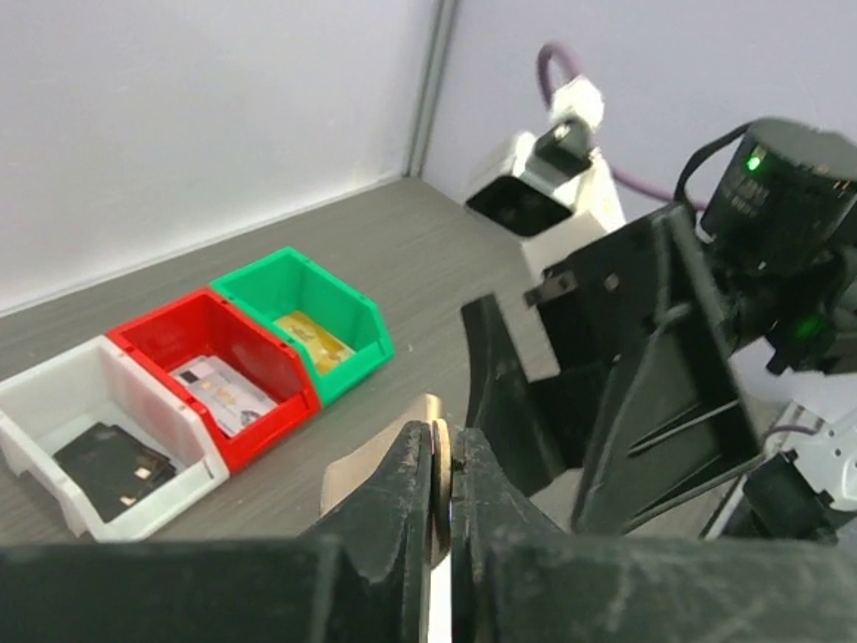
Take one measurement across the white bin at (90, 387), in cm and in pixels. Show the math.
True size: about 12.0 cm
Edges: (40, 480), (164, 391)
Size in pixels = sqrt((164 - 40)^2 + (480 - 391)^2) = 153 px
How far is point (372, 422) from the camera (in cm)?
70.4
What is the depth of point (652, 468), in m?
0.223
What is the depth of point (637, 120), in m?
0.859
